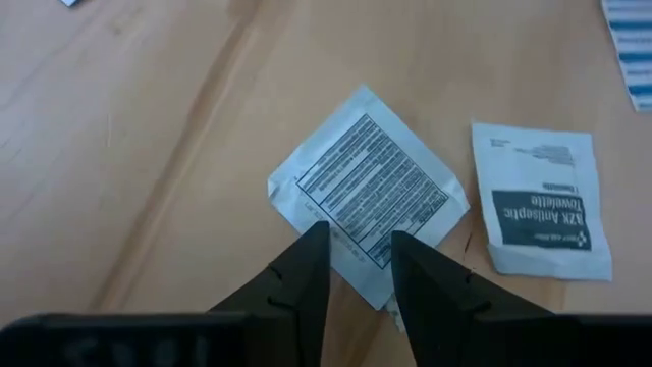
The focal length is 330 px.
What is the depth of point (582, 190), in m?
0.123
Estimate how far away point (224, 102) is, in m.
0.115
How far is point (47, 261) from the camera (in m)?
0.096
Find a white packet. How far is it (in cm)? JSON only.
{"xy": [535, 163], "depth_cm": 12.3}
